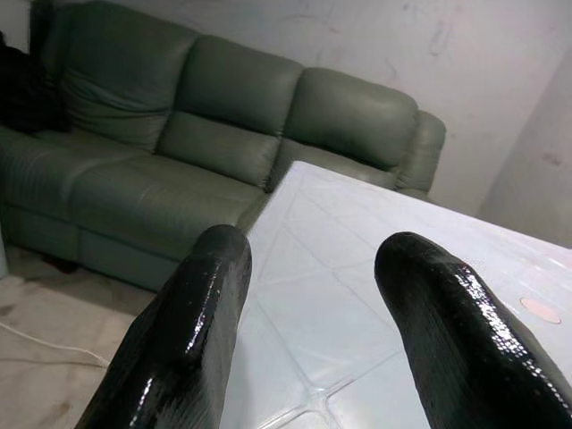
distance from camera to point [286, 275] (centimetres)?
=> Roughly 36.1 cm.
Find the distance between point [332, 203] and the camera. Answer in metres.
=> Looks like 0.633 m.
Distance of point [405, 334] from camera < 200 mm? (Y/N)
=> Y
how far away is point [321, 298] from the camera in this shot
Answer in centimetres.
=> 34.3 cm or so.
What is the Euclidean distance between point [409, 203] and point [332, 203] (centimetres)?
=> Roughly 25.5 cm in a straight line.
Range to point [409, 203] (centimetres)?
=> Roughly 80.2 cm.
